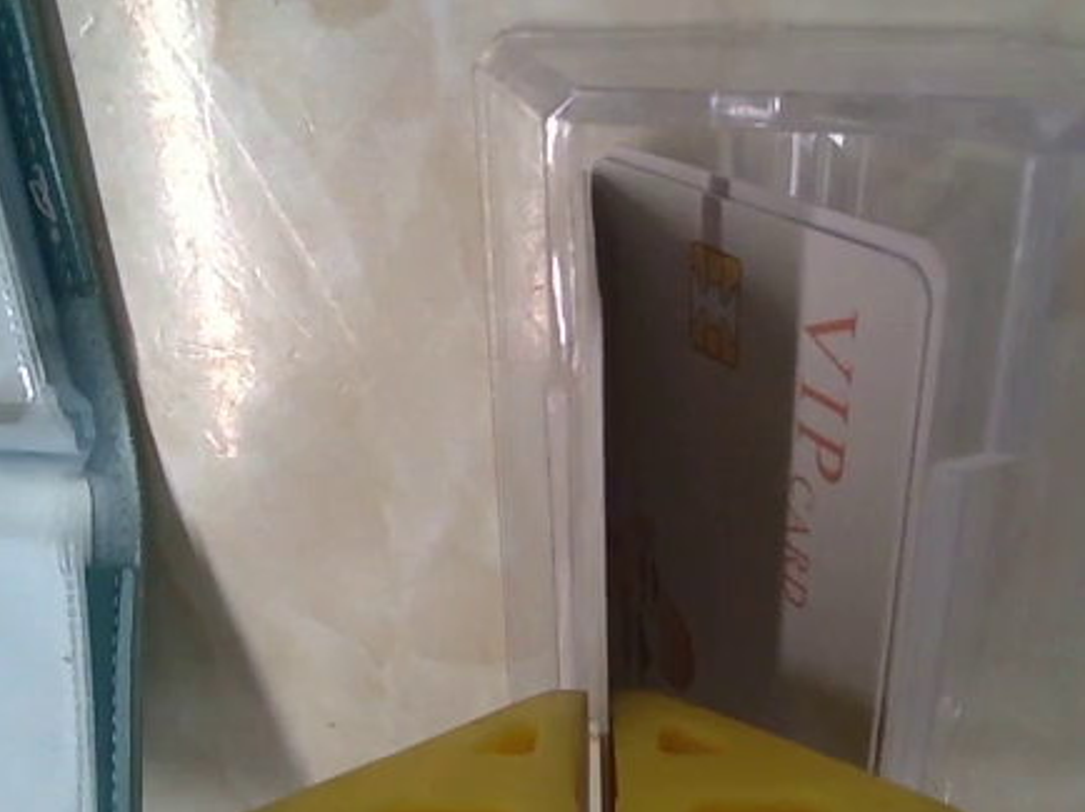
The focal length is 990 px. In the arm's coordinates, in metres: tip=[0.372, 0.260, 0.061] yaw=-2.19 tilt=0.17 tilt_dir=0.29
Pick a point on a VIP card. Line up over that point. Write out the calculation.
VIP card: pixel (796, 483)
Where the gripper would land: (619, 639)
Offset right in the picture ≈ 0.017 m
Offset up in the picture ≈ 0.027 m
Picture right, in the arm's axes = (cos(yaw), sin(yaw)) = (cos(-2.19), sin(-2.19)) = (-0.580, -0.814)
Picture up, in the arm's axes = (-sin(yaw), cos(yaw)) = (0.814, -0.580)
Move = offset right × picture right + offset up × picture up = 0.017 × (-0.580, -0.814) + 0.027 × (0.814, -0.580) = (0.012, -0.029) m
Target = tip + move = (0.372, 0.260) + (0.012, -0.029) = (0.384, 0.231) m
Distance to move = √(0.012² + (-0.029)²) = 0.031 m
Lined up to begin with (within 0.02 m)? 0.031 ≥ 0.02, so no
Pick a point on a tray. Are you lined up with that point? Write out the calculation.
Tray: pixel (521, 383)
Where the gripper would land: (619, 639)
Offset right in the picture ≈ -0.018 m
Offset up in the picture ≈ 0.017 m
Picture right, in the arm's axes = (cos(yaw), sin(yaw)) = (cos(-2.19), sin(-2.19)) = (-0.580, -0.814)
Picture up, in the arm's axes = (-sin(yaw), cos(yaw)) = (0.814, -0.580)
Move = offset right × picture right + offset up × picture up = -0.018 × (-0.580, -0.814) + 0.017 × (0.814, -0.580) = (0.024, 0.005) m
Target = tip + move = (0.372, 0.260) + (0.024, 0.005) = (0.396, 0.265) m
Distance to move = √(0.024² + 0.005²) = 0.025 m
Lined up (within 0.02 m)? 0.025 ≥ 0.02, so no
